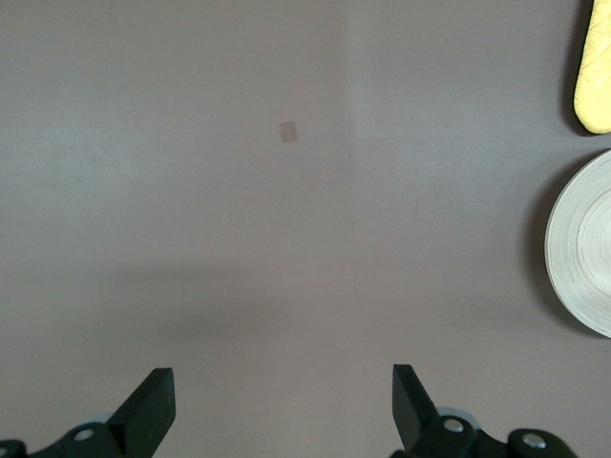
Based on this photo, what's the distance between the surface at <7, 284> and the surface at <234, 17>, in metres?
Around 0.555 m, point to point.

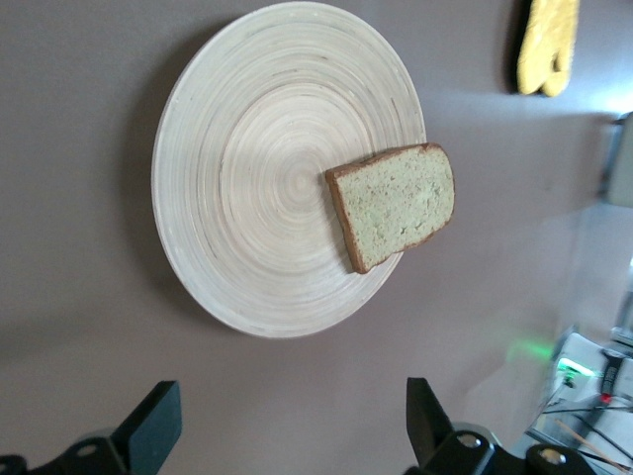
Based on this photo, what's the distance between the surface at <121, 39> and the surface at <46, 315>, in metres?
Around 0.199 m, point to point.

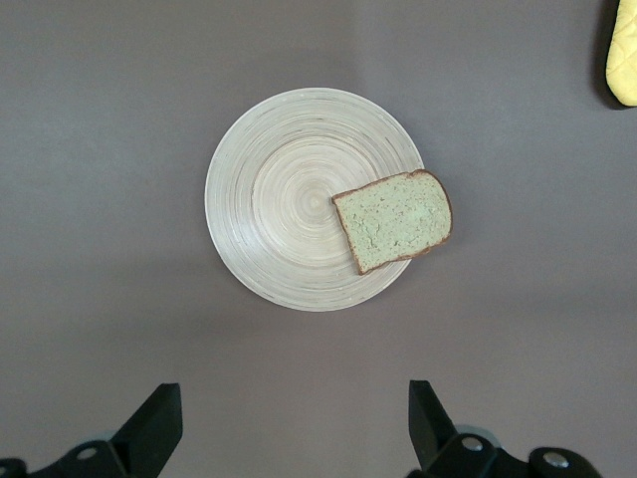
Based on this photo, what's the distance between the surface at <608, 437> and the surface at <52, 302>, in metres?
Around 0.888 m, point to point.

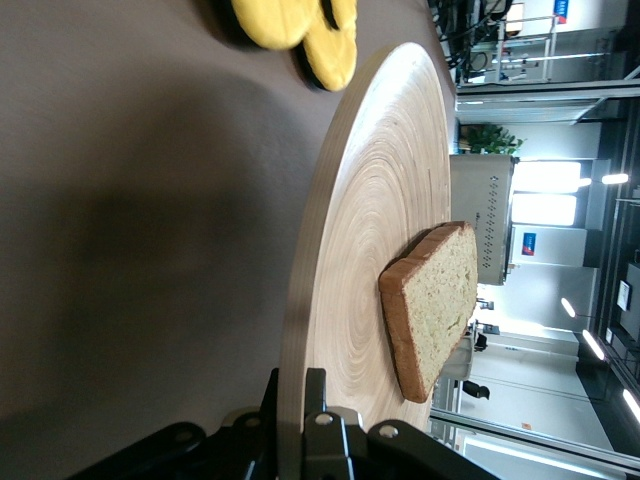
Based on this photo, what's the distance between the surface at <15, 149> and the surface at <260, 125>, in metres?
Around 0.145 m, point to point.

